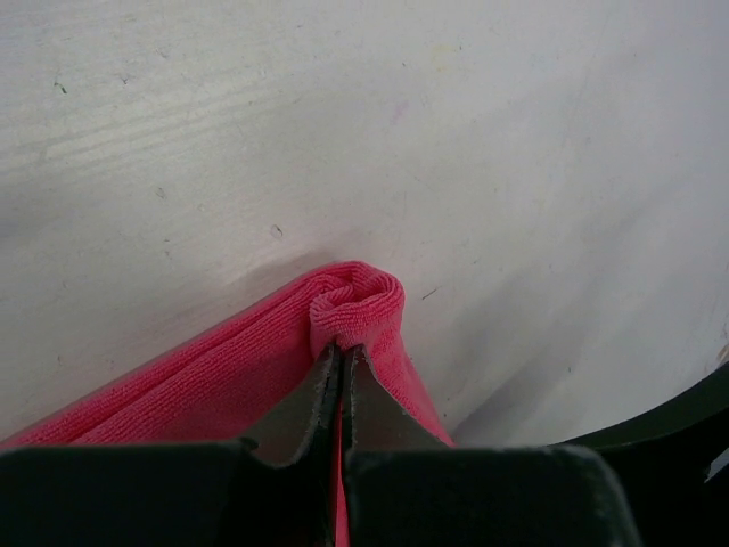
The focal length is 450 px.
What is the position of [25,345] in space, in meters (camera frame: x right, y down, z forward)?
(-0.099, 0.020, 0.125)

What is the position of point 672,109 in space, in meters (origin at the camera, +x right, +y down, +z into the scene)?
(0.225, -0.125, 0.328)

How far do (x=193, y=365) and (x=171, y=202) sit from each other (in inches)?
2.12

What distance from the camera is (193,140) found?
5.63 inches

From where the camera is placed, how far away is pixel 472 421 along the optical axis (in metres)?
0.242

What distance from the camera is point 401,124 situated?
19.0cm

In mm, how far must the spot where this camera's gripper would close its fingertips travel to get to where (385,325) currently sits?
18

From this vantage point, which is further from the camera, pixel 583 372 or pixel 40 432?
pixel 583 372

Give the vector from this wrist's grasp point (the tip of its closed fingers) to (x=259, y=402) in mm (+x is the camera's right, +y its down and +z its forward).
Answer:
(-33, 21, 13)

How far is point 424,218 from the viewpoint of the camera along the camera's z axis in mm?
203

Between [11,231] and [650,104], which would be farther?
[650,104]

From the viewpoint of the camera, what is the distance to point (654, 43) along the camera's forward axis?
0.300 meters

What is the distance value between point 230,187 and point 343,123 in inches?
2.05

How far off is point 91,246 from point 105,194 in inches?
0.63

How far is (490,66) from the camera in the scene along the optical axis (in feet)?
0.704

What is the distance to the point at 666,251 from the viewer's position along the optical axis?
1.167ft

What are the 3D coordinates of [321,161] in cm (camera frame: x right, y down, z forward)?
(-1.9, -4.4, 17.0)

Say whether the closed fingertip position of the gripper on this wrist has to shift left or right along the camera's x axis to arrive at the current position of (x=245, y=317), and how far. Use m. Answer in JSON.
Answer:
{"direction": "left", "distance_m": 0.037}

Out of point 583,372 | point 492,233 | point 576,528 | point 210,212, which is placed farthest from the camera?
point 583,372

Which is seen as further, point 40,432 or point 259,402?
point 259,402

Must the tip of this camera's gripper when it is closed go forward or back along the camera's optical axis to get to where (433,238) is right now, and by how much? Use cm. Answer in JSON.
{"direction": "forward", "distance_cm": 6.0}

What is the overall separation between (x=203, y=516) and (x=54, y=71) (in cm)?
13.8

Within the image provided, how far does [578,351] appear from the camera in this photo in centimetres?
29.7

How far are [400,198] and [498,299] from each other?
87 mm

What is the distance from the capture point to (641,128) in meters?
0.306

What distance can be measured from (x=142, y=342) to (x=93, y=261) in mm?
29

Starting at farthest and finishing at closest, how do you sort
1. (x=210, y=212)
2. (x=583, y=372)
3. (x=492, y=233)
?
(x=583, y=372) > (x=492, y=233) > (x=210, y=212)
